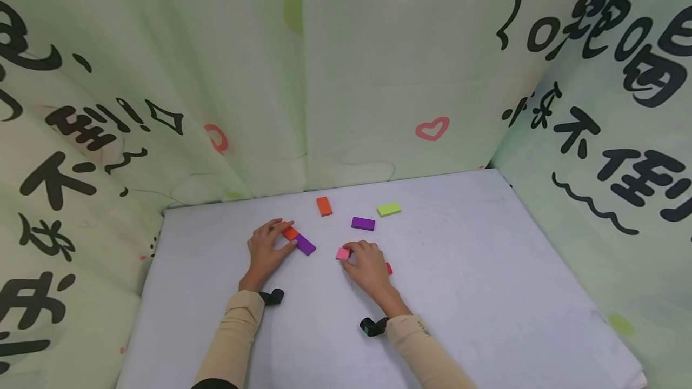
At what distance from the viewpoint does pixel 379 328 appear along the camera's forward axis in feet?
1.648

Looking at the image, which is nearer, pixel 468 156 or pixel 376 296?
pixel 376 296

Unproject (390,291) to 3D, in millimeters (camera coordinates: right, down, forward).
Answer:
(108, 216, 529)

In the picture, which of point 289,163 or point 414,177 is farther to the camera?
point 414,177

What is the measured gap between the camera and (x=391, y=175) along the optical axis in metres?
0.774

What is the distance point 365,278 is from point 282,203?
341mm

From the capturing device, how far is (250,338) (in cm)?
48.6

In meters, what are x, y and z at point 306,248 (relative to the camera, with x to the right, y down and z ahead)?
(-0.077, 0.151, 0.660)

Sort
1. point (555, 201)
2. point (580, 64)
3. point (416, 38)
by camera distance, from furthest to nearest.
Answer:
1. point (555, 201)
2. point (580, 64)
3. point (416, 38)

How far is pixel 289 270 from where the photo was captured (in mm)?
634

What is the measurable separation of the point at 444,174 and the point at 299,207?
455 millimetres

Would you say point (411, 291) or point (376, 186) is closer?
point (411, 291)

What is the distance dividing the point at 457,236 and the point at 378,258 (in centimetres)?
24.1

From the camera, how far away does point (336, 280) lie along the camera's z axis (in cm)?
61.6

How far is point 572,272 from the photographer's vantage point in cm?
61.8

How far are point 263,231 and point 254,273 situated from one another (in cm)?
12.4

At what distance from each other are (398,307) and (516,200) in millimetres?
499

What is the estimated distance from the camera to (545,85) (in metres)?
0.629

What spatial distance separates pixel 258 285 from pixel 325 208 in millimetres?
271

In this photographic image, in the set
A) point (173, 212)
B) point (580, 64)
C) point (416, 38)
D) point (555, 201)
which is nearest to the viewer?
point (416, 38)

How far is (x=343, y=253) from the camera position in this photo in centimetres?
64.2

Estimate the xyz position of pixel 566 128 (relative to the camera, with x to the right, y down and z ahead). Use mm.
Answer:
(490, -157, 563)

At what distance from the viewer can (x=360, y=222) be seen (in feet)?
2.289
